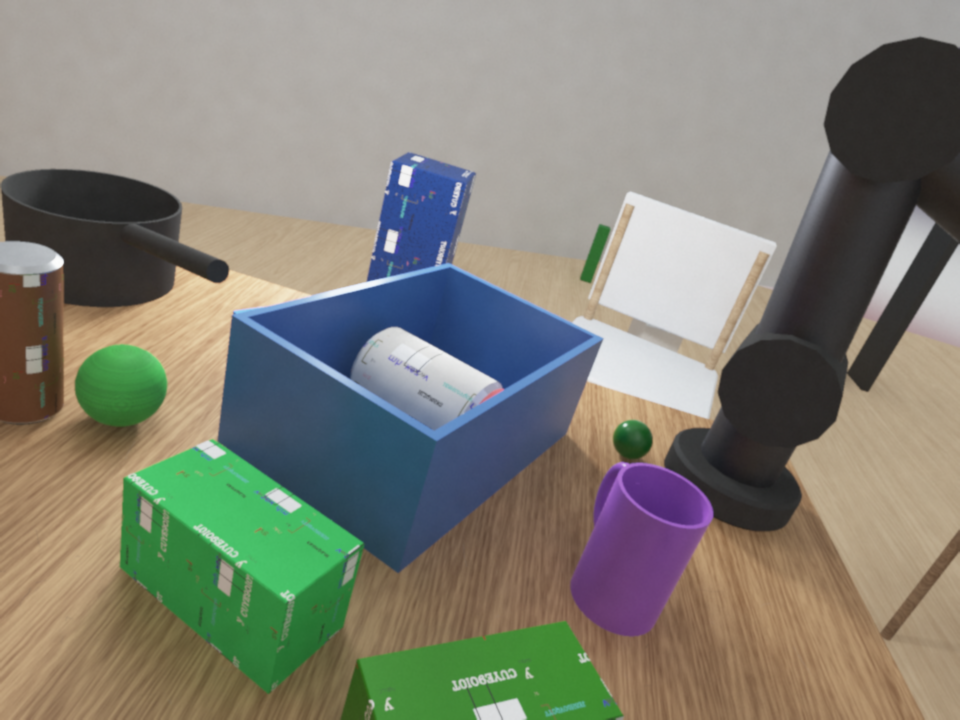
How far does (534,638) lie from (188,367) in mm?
444

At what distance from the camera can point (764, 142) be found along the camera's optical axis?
14.453 ft

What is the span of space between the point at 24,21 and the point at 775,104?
408.4 centimetres

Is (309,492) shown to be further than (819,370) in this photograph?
No

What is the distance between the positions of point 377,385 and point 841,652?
1.474ft

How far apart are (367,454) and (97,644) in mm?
192

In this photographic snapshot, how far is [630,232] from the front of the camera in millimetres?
1892

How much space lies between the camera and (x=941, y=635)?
1880mm

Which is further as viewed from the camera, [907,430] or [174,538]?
[907,430]

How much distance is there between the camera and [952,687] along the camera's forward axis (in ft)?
5.588

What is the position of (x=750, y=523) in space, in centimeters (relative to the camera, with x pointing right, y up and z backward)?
(26.5, -16.0, -65.4)

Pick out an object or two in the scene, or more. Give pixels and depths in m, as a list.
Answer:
- box [238,559]: 0.365 m
- ball [121,385]: 0.512 m

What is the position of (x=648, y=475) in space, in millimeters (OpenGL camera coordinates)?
(130, -89, -512)

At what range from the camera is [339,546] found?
394mm

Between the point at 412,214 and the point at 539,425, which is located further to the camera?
the point at 412,214

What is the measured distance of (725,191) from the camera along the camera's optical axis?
14.751 feet

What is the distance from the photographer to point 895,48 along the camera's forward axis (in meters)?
0.503

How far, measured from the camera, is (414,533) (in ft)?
1.573
